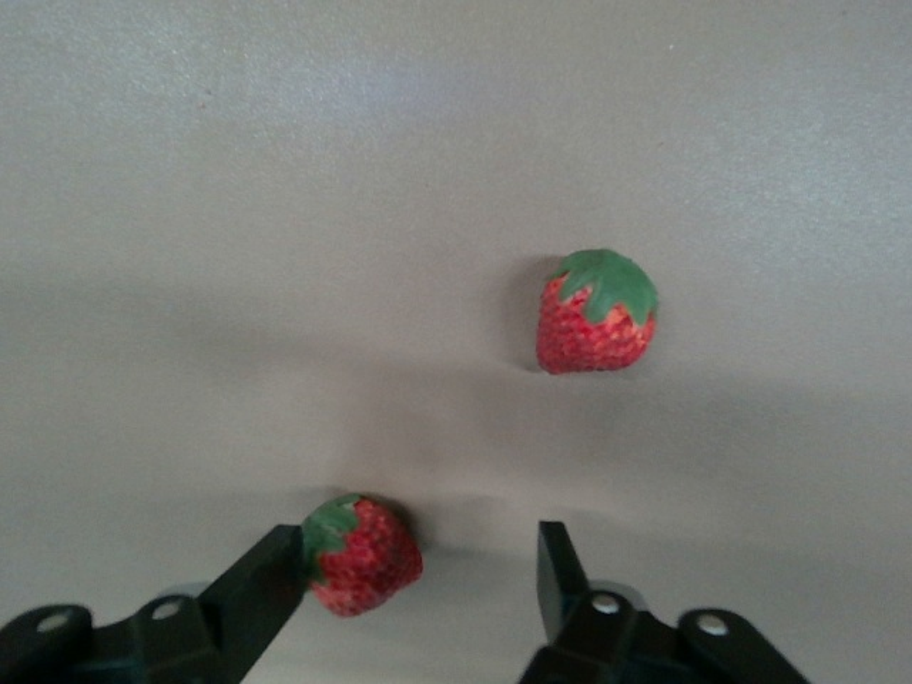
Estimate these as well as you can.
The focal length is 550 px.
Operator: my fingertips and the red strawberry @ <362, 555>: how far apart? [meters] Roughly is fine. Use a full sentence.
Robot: Distance from the claw tips to the red strawberry @ <362, 555> is estimated at 0.02 m.
